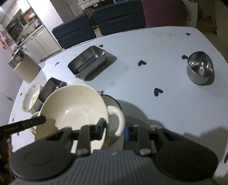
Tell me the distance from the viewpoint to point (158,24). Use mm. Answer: 1327
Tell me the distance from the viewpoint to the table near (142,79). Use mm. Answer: 291
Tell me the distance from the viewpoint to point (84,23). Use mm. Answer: 680
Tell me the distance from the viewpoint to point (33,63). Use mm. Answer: 490
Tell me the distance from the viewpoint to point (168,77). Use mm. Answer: 270
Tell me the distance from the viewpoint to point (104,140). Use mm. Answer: 124
